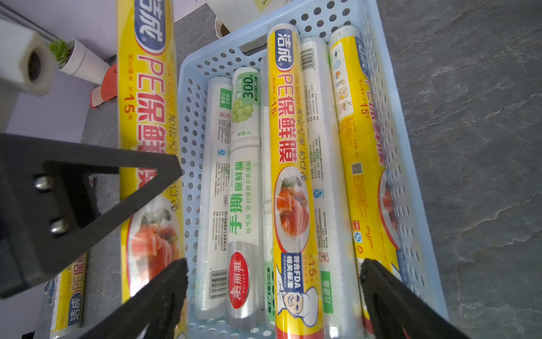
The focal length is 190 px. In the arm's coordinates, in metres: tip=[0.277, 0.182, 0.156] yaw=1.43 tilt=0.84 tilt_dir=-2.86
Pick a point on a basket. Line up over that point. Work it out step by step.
Basket: at (317, 17)
Where the gripper would land: (308, 254)
Error right in the image ≈ 0.019 m
Error up in the image ≈ 0.240 m
Image right, in the arm's axes = (cos(yaw), sin(yaw)) = (cos(1.43), sin(1.43)) = (0.140, 0.990)
Image up, in the arm's axes = (-sin(yaw), cos(yaw)) = (-0.990, 0.140)
Move = error right · image right + error up · image up = 0.019 · (0.140, 0.990) + 0.240 · (-0.990, 0.140) = (-0.235, 0.052) m
Target = tip + move = (0.277, 0.182) + (-0.235, 0.052) = (0.042, 0.234) m
Length of the move = √((-0.235)² + 0.052²) = 0.241 m
Lined up before moving (within 0.02 m)? 0.241 ≥ 0.02, so no
